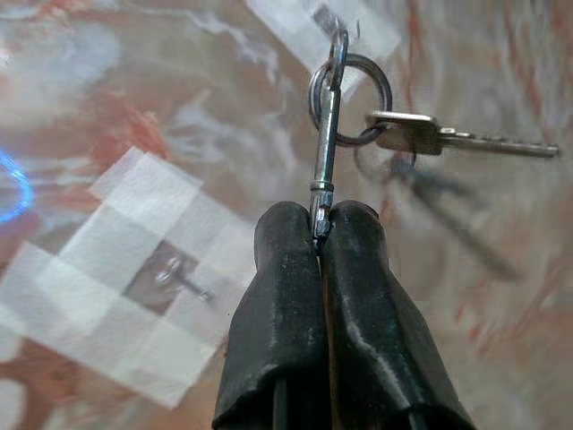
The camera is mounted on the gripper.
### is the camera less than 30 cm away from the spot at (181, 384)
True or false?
True.

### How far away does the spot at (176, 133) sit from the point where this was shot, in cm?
The depth is 21.0 cm.

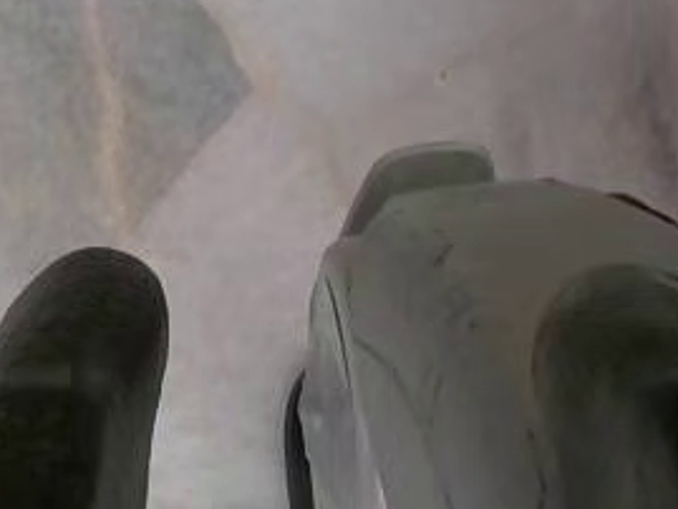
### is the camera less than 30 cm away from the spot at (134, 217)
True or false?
False.

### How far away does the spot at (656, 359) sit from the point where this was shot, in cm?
The depth is 8.5 cm.

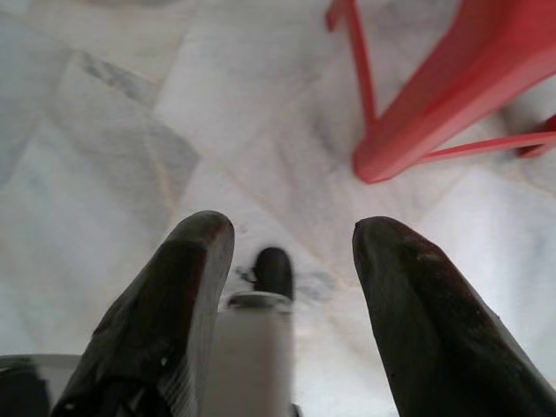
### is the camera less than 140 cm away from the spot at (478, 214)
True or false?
True.

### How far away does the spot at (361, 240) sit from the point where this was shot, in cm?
The depth is 9.7 cm.

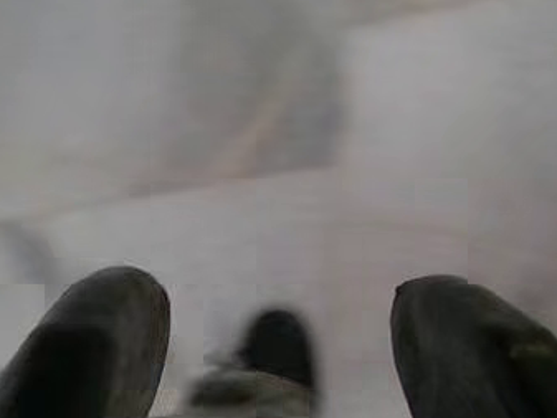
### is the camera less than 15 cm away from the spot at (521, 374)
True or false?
True.

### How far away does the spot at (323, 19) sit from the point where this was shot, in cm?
The depth is 64.9 cm.

